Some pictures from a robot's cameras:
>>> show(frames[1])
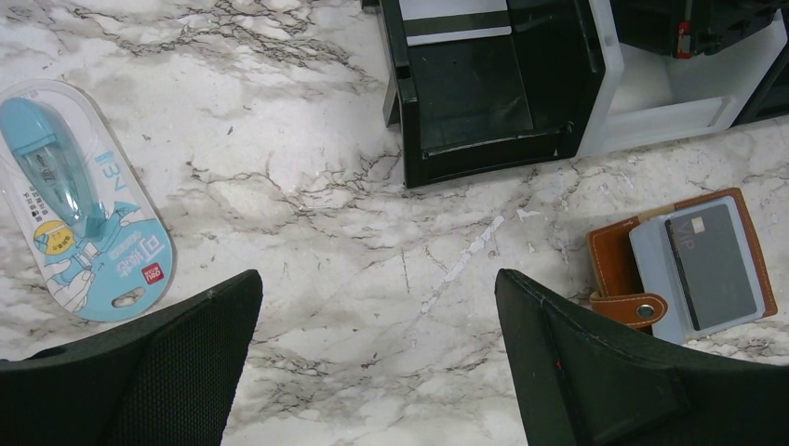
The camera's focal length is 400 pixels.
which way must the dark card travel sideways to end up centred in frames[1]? Left.
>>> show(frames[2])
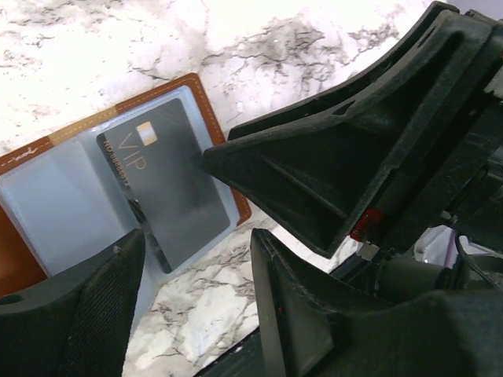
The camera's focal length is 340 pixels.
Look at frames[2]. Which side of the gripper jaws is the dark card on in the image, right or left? Left.
